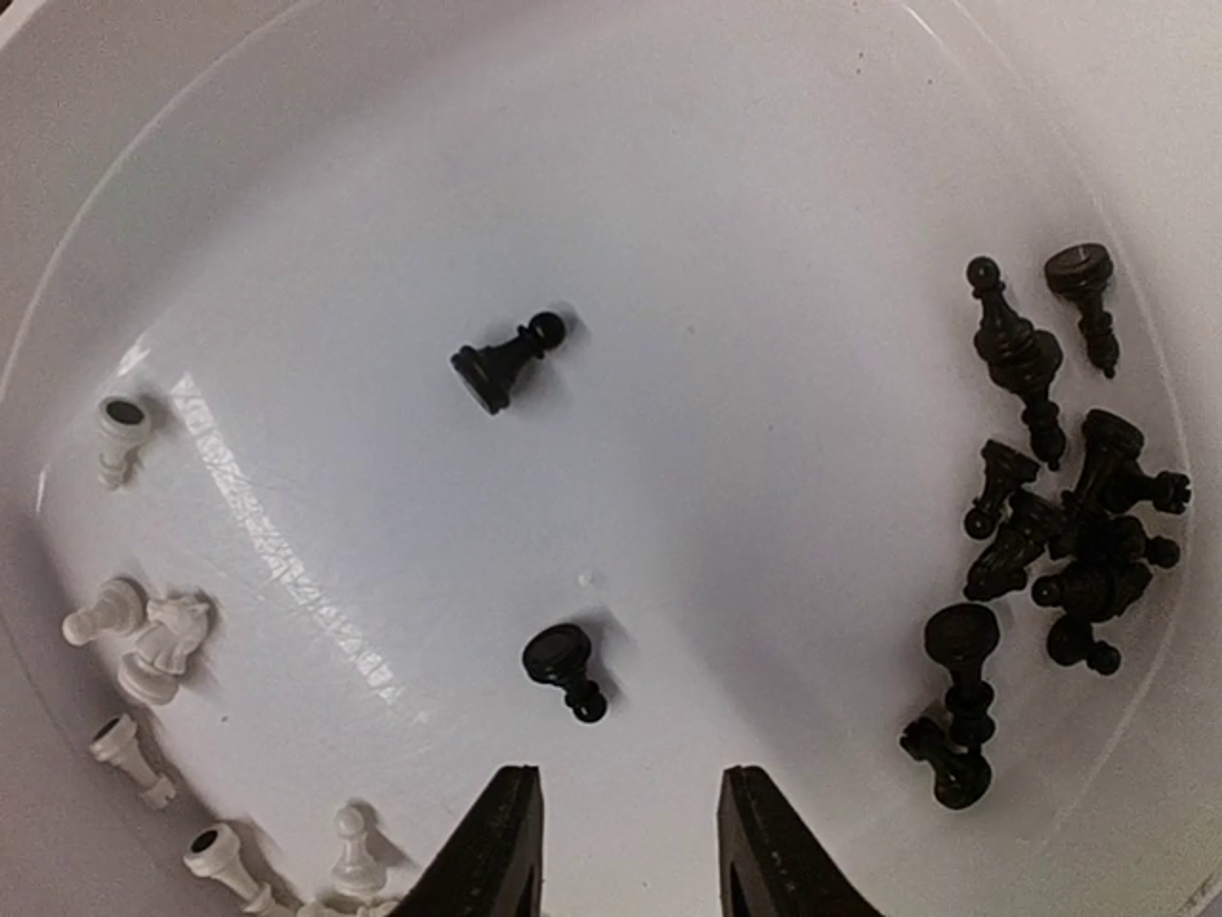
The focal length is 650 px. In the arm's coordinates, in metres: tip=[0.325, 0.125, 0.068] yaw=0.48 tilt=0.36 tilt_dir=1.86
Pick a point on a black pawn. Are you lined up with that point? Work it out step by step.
Black pawn: at (489, 371)
Where the gripper would land: (614, 672)
Offset right in the picture ≈ -0.025 m
Offset up in the picture ≈ 0.069 m
Picture right, in the arm's axes = (cos(yaw), sin(yaw)) = (cos(0.48), sin(0.48)) = (0.887, 0.462)
Picture up, in the arm's axes = (-sin(yaw), cos(yaw)) = (-0.462, 0.887)
Move = offset right · picture right + offset up · picture up = -0.025 · (0.887, 0.462) + 0.069 · (-0.462, 0.887) = (-0.054, 0.050) m
Goal = tip + move = (0.325, 0.125) + (-0.054, 0.050) = (0.271, 0.175) m
Distance to move = √((-0.054)² + 0.050²) = 0.074 m
Lined up (within 0.02 m)? 0.074 ≥ 0.02, so no
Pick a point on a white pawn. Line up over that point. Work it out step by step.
White pawn: at (117, 746)
Where the gripper would land: (614, 672)
Offset right in the picture ≈ -0.140 m
Offset up in the picture ≈ -0.026 m
Picture right, in the arm's axes = (cos(yaw), sin(yaw)) = (cos(0.48), sin(0.48)) = (0.887, 0.462)
Picture up, in the arm's axes = (-sin(yaw), cos(yaw)) = (-0.462, 0.887)
Move = offset right · picture right + offset up · picture up = -0.140 · (0.887, 0.462) + (-0.026) · (-0.462, 0.887) = (-0.112, -0.088) m
Goal = tip + move = (0.325, 0.125) + (-0.112, -0.088) = (0.213, 0.037) m
Distance to move = √((-0.112)² + (-0.088)²) = 0.142 m
Lined up before moving (within 0.02 m)? 0.142 ≥ 0.02, so no
